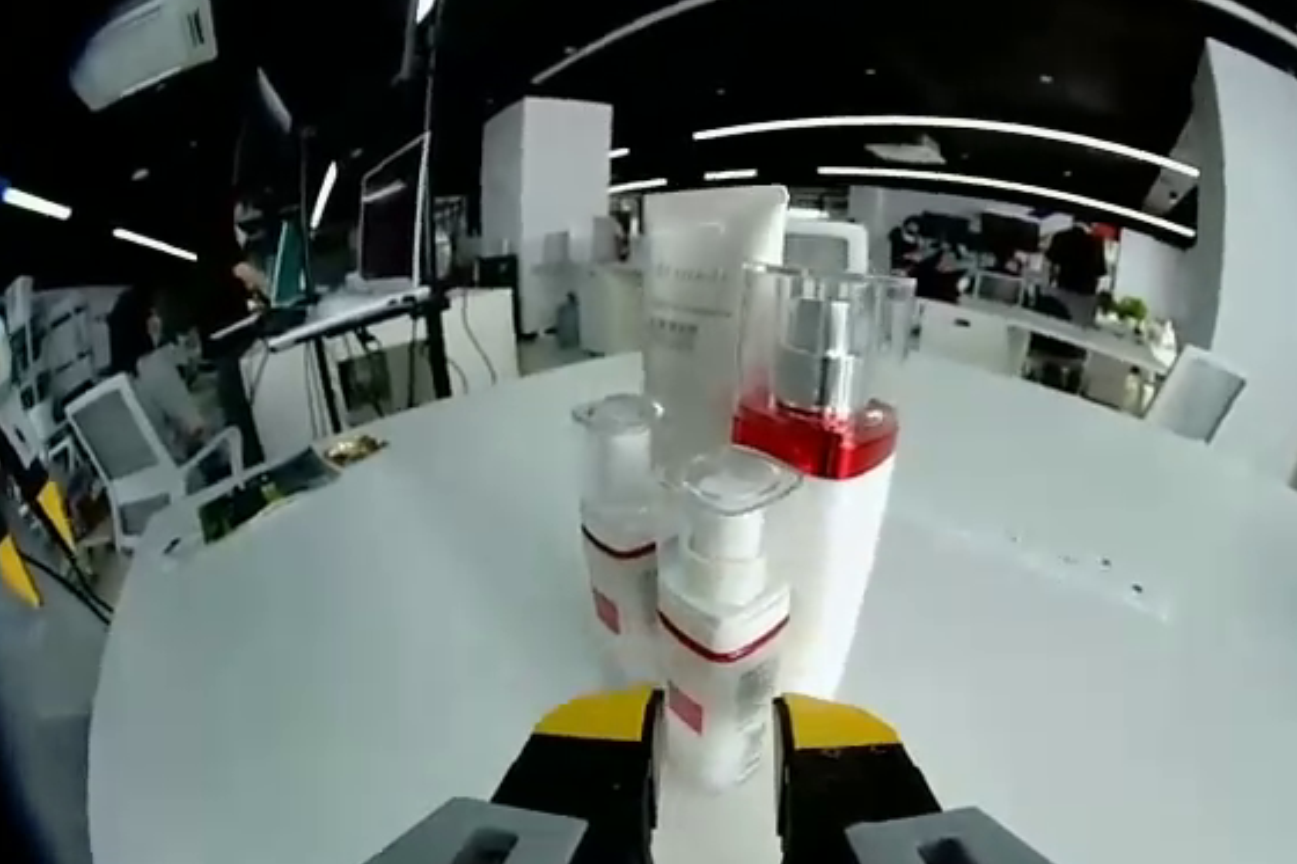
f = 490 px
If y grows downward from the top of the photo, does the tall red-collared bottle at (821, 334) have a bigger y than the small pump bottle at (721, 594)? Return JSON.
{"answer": "no"}
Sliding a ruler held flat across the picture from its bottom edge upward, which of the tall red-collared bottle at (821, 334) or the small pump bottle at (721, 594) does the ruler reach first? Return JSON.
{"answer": "the small pump bottle"}
